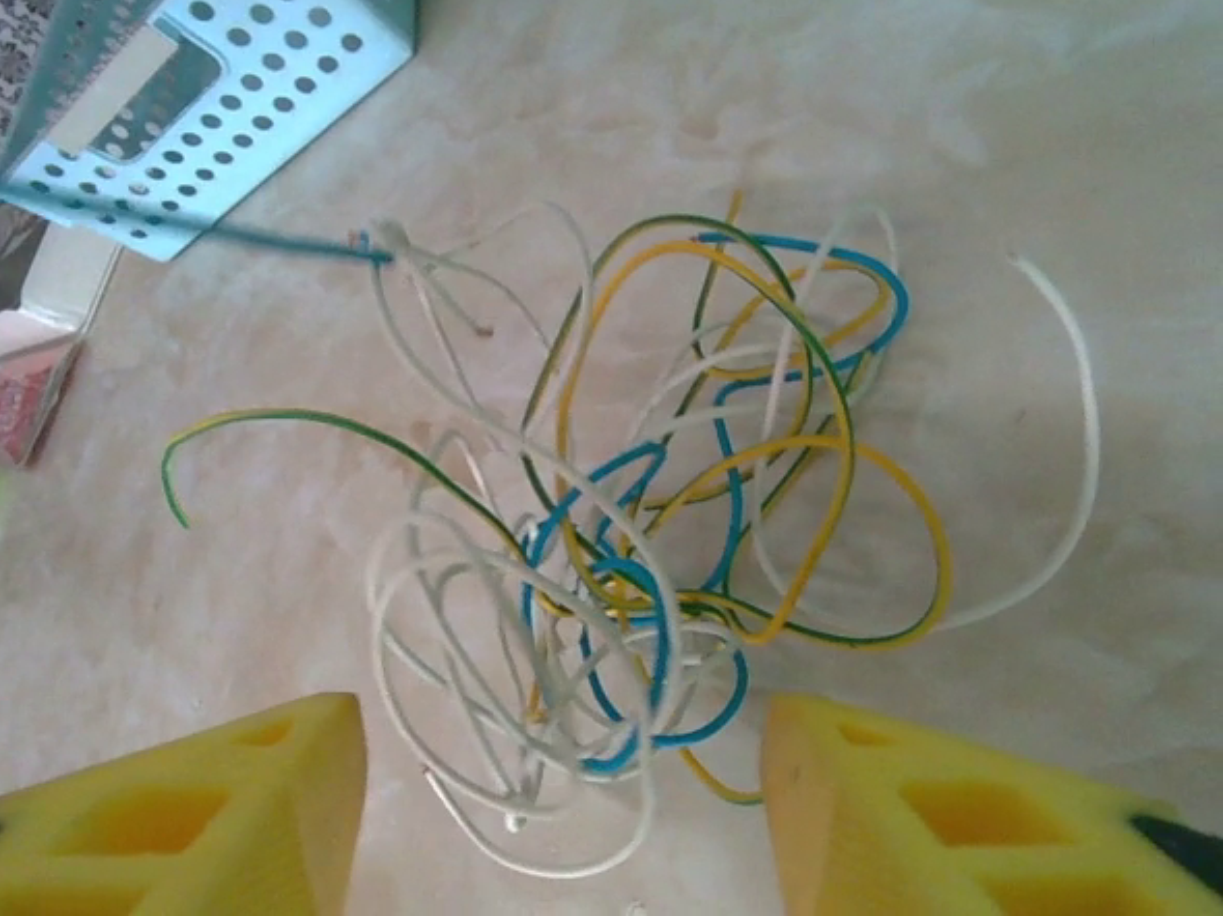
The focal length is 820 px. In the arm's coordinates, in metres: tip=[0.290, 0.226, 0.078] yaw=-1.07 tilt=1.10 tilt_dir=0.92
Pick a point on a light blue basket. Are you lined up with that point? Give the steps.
Light blue basket: at (208, 44)
Going straight down, the gripper lands at: (810, 778)
Gap right in the image ≈ -0.169 m
Gap up in the image ≈ 0.266 m
Image right, in the arm's axes = (cos(yaw), sin(yaw)) = (cos(-1.07), sin(-1.07)) = (0.480, -0.877)
Image up, in the arm's axes = (-sin(yaw), cos(yaw)) = (0.877, 0.480)
Move = gap right × image right + gap up × image up = -0.169 × (0.480, -0.877) + 0.266 × (0.877, 0.480) = (0.152, 0.276) m
Goal = tip + move = (0.290, 0.226) + (0.152, 0.276) = (0.442, 0.502) m
Distance to move = √(0.152² + 0.276²) = 0.315 m
Lined up (within 0.02 m)? 0.315 ≥ 0.02, so no
